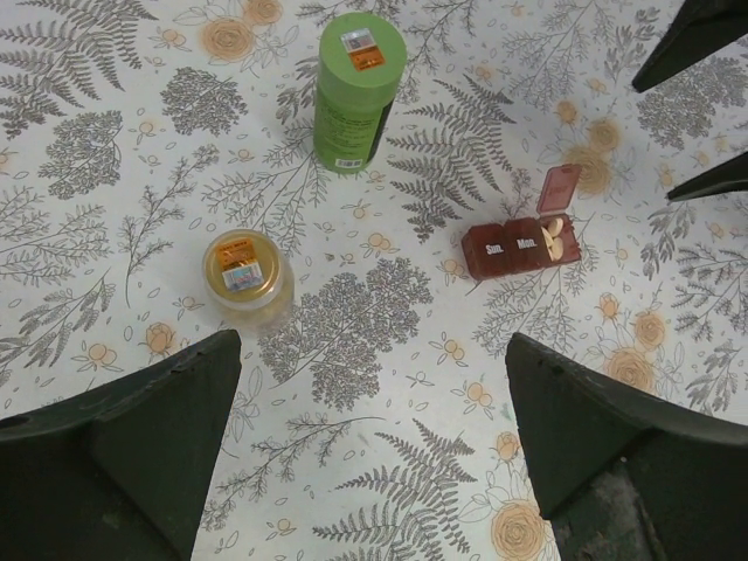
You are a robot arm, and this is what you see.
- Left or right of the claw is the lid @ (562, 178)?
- right
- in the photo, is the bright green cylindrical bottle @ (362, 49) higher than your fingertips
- Yes.
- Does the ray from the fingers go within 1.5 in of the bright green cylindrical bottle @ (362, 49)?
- Yes
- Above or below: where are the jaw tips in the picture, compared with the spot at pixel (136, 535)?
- In the picture, the jaw tips are above the spot at pixel (136, 535).
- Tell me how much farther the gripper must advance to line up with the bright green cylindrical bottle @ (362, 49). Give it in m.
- Estimated 0.182 m.
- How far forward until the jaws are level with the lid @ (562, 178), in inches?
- That'd be 7.5 in.
